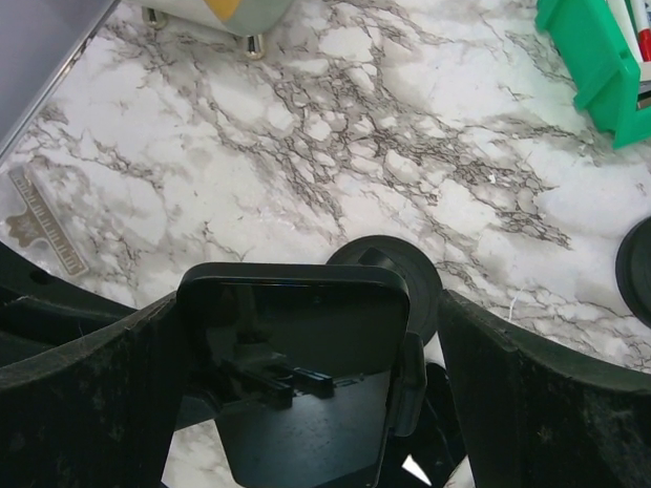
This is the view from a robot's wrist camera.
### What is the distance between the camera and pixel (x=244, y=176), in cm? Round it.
about 41 cm

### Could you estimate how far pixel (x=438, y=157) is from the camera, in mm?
about 389 mm

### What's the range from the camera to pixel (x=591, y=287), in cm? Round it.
about 35 cm

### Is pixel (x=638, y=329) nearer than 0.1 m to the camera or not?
no

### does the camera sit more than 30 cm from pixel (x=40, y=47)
yes

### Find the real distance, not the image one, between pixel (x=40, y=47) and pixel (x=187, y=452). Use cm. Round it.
about 48 cm

